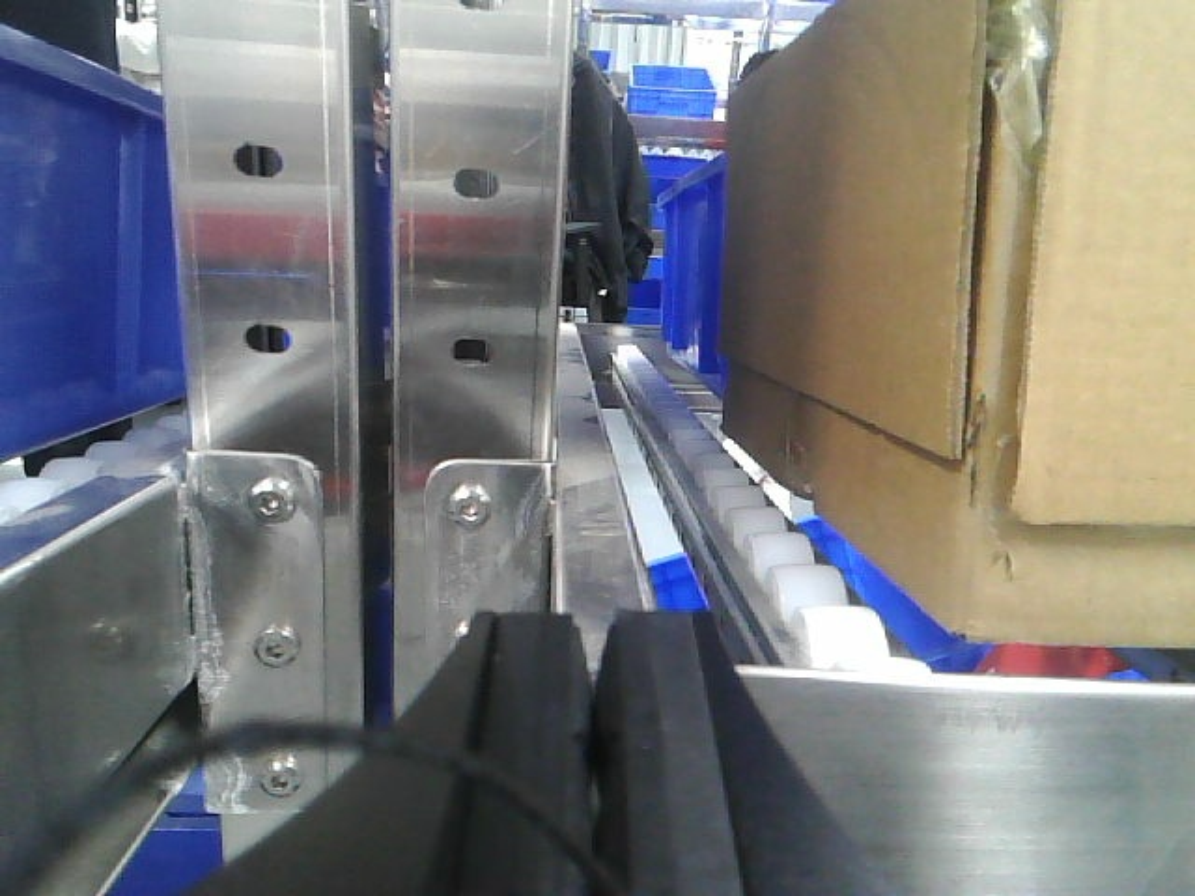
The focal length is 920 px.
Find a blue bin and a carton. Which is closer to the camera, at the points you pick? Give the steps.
Blue bin: pixel (77, 241), depth ≈ 46.1 cm
Carton: pixel (899, 241), depth ≈ 29.4 cm
Compare the depths: 29.4 < 46.1
Closer to the camera: carton
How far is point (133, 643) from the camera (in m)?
0.27
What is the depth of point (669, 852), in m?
0.07
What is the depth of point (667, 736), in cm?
8.6
